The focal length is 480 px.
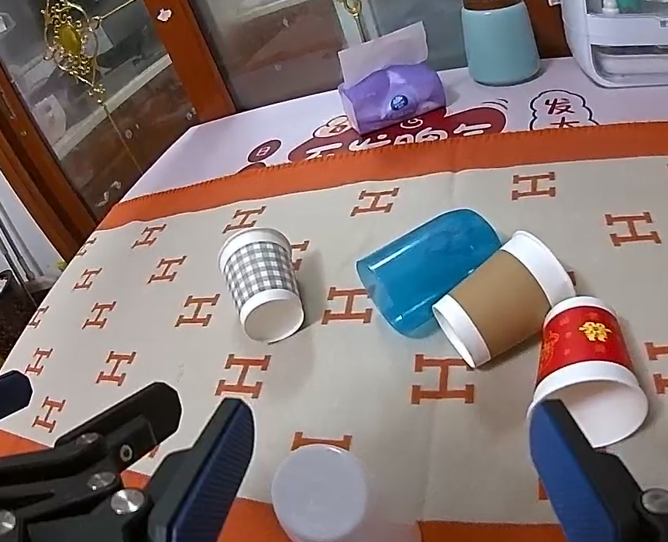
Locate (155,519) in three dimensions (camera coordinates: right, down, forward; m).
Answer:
(-0.036, 0.047, 0.078)

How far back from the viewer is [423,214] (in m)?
0.471

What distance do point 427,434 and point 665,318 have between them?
0.643 feet

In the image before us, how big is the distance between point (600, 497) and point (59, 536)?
0.362ft

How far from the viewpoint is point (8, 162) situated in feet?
3.798

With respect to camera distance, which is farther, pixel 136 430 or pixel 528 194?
pixel 528 194

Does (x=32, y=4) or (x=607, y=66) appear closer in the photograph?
(x=607, y=66)

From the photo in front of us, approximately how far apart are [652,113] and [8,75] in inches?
57.97

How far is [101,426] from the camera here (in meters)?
0.124

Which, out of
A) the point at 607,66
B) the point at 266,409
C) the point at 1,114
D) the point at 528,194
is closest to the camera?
the point at 266,409

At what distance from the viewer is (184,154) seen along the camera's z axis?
85.7 cm

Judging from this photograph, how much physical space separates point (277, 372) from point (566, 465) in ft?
1.032

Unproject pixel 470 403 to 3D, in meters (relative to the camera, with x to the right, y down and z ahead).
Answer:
(0.092, 0.091, 0.304)

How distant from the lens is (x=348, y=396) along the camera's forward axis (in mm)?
344

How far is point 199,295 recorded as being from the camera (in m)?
0.501

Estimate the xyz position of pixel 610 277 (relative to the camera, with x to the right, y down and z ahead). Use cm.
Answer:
(21.9, 0.5, 33.3)

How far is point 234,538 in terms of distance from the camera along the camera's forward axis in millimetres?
286

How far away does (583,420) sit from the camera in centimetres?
24.4

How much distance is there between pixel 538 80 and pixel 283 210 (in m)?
0.426

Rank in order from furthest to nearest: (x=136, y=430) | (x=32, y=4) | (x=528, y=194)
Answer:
(x=32, y=4) > (x=528, y=194) > (x=136, y=430)

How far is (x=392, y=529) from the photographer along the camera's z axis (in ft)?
0.677

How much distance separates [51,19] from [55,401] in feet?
3.056

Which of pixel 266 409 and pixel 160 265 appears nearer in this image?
pixel 266 409
